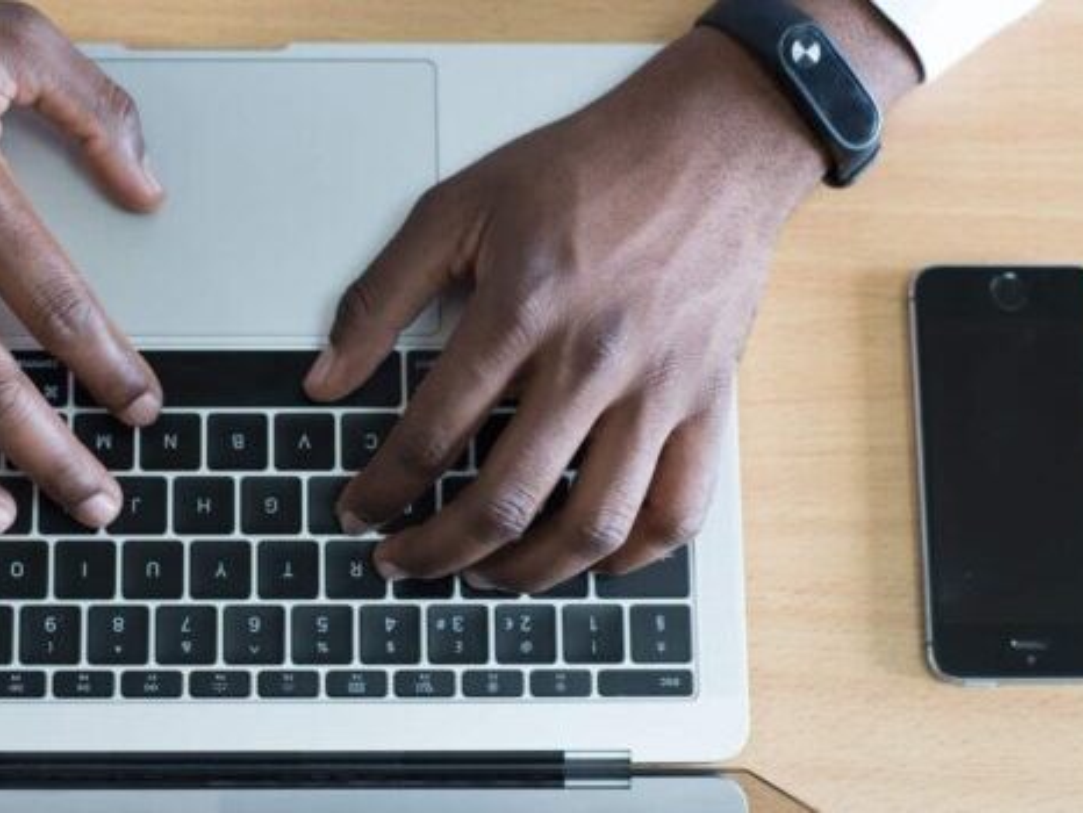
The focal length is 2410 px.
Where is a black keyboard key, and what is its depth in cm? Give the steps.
Pixel: (256, 379)
Opposite edges: (80, 396), (398, 386)
Size in the image = √((398 - 80)² + (396 - 386)²) = 318 px
Real size ≈ 9.1 cm
Depth = focal length · real size / size in the image = 2410 · 9.1 / 318 = 69.0 cm
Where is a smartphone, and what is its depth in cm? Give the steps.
Pixel: (1019, 472)
Opposite edges: (1000, 268), (1033, 677)
Size in the image = √((1033 - 1000)² + (677 - 268)²) = 410 px
Real size ≈ 11.9 cm
Depth = focal length · real size / size in the image = 2410 · 11.9 / 410 = 69.9 cm
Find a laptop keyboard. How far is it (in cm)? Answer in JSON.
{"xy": [159, 567], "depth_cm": 68.6}
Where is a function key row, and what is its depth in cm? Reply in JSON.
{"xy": [208, 684], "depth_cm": 68.3}
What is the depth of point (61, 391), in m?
0.694
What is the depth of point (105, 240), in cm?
69.8
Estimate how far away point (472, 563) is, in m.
0.680
